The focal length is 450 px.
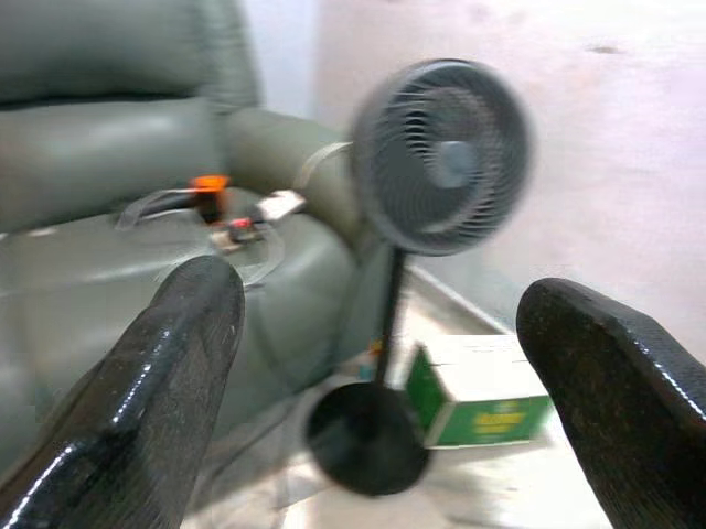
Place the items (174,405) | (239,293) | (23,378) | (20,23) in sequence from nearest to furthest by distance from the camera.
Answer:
(174,405), (239,293), (23,378), (20,23)

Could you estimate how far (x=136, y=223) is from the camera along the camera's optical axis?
0.918 m

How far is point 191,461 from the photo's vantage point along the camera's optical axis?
0.074 m

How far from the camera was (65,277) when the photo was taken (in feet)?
2.593

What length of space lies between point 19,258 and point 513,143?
86.7cm

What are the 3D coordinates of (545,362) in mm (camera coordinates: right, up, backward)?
(39, -20, -91)

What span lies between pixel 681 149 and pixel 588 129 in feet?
0.588

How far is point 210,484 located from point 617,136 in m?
1.095

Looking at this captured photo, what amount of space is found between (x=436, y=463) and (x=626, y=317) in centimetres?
101.9

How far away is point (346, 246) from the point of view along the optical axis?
35.35 inches

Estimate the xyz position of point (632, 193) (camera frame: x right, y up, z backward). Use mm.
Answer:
(579, 147, -933)

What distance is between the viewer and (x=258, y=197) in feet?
3.582

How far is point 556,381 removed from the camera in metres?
0.087

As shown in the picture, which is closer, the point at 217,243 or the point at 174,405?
the point at 174,405

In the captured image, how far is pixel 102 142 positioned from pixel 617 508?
1.099 meters

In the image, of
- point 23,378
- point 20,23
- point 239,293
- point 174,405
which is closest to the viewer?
point 174,405

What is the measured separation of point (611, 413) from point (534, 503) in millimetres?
1043

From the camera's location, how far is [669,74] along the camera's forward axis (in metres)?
0.841

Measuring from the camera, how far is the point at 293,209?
951 millimetres

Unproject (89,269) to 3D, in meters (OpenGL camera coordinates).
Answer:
(-0.475, -0.010, -0.807)

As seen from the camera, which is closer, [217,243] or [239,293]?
[239,293]

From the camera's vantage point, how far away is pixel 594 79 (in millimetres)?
936

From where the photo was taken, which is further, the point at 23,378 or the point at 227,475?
the point at 227,475
